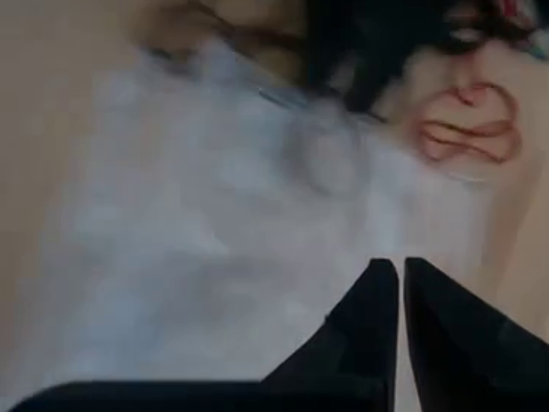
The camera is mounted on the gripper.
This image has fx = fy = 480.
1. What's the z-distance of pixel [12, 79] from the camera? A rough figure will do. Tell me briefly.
The distance between the lens and pixel [12, 79] is 221 mm.
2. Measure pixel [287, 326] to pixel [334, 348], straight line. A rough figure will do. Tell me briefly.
The direct distance between pixel [287, 326] and pixel [334, 348] works out to 174 mm.
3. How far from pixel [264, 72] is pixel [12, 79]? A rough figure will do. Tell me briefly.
The distance from pixel [12, 79] to pixel [264, 72] is 108 mm.
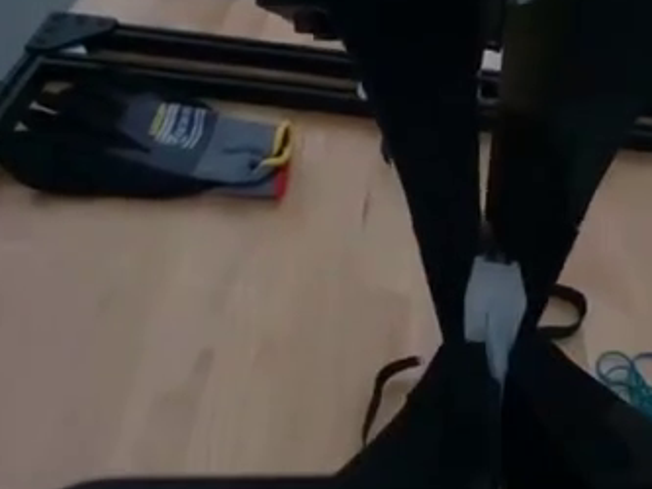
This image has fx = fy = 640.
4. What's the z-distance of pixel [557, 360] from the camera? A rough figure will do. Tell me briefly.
The distance between the lens and pixel [557, 360] is 83 mm.
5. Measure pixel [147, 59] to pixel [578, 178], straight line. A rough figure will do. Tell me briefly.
The direct distance between pixel [147, 59] and pixel [578, 178] works out to 589 mm.
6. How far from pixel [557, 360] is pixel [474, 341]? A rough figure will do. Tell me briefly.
The distance from pixel [474, 341] to pixel [557, 360] is 14 mm.
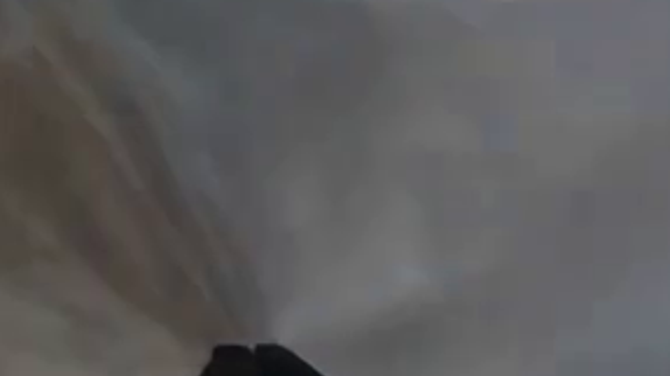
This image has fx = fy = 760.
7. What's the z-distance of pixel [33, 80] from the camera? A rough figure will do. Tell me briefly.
The distance between the lens and pixel [33, 80] is 100 mm.
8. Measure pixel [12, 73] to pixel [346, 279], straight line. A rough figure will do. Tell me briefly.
The direct distance between pixel [12, 73] and pixel [346, 279] works out to 62 mm.
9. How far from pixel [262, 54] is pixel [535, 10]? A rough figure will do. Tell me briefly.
The distance from pixel [535, 10] to pixel [262, 54] is 41 mm.
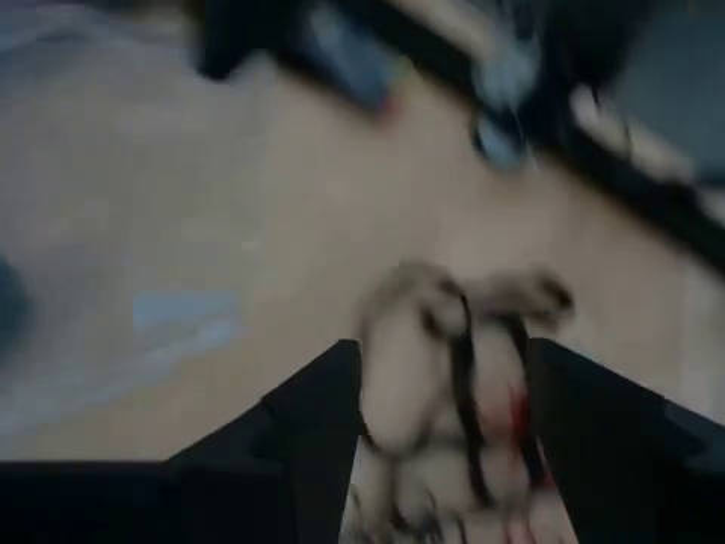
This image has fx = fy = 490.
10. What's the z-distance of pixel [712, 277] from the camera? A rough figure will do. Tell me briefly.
The distance between the lens and pixel [712, 277] is 533 mm.
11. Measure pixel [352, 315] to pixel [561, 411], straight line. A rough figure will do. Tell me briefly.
The direct distance between pixel [352, 315] and pixel [561, 411] works out to 283 mm.
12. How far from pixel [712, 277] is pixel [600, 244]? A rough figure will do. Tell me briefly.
The distance from pixel [600, 244] to pixel [712, 277] is 162 mm.
